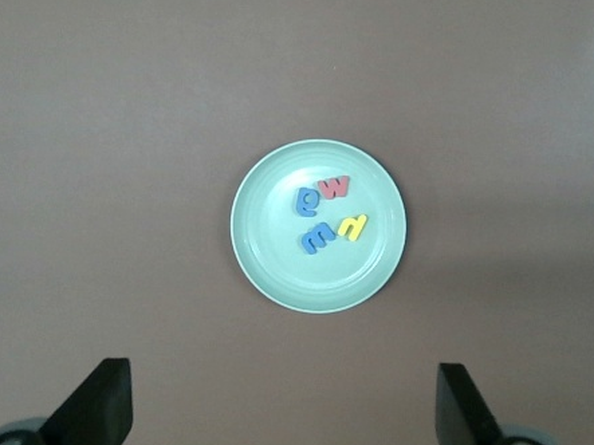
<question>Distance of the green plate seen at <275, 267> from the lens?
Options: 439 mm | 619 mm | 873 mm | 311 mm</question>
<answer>619 mm</answer>
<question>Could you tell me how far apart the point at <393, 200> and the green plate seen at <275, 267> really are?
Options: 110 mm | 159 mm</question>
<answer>159 mm</answer>
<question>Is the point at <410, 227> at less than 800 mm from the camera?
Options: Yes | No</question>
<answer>Yes</answer>
